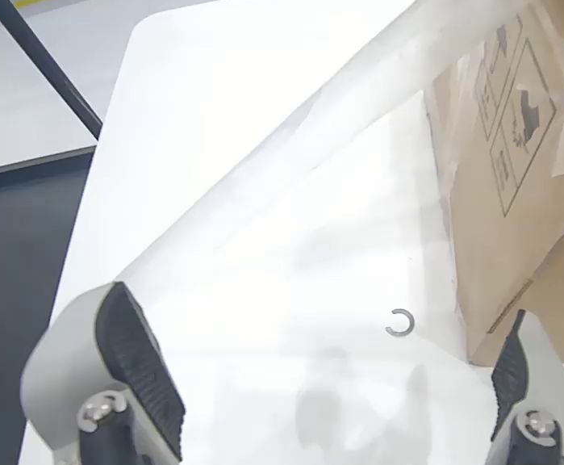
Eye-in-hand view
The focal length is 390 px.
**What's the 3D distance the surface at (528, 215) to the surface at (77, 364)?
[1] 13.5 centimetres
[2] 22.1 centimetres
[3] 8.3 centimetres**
1

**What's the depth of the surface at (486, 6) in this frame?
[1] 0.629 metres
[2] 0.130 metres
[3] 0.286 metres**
2

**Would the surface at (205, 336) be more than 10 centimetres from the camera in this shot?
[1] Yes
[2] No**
1

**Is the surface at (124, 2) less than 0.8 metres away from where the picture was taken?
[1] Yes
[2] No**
2

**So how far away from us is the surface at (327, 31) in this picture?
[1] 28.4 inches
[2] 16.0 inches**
2

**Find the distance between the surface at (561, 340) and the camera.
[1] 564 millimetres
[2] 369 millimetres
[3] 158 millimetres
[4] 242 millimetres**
3

